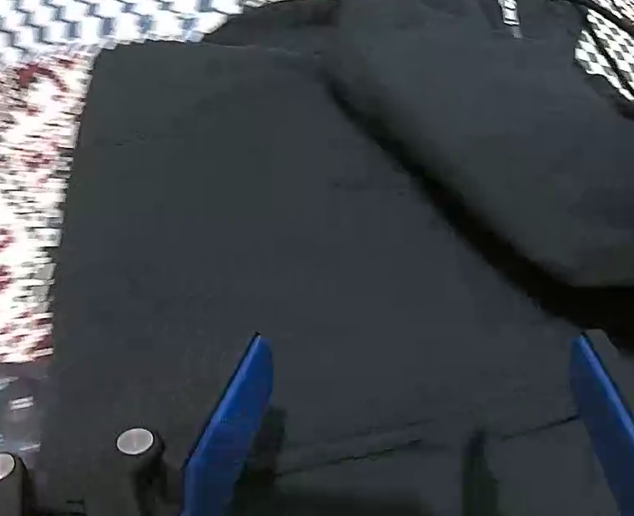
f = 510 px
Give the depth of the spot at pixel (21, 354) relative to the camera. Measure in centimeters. 21.1
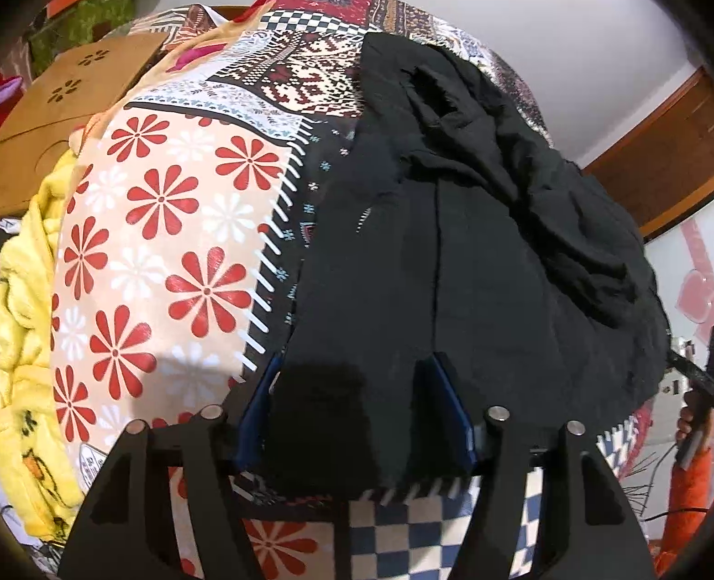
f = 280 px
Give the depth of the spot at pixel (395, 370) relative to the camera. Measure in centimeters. 11.9
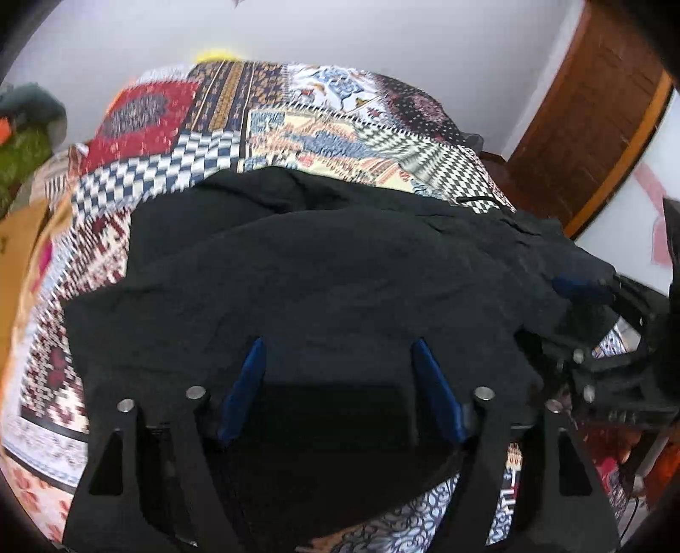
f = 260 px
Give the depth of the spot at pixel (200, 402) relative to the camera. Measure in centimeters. 6.4
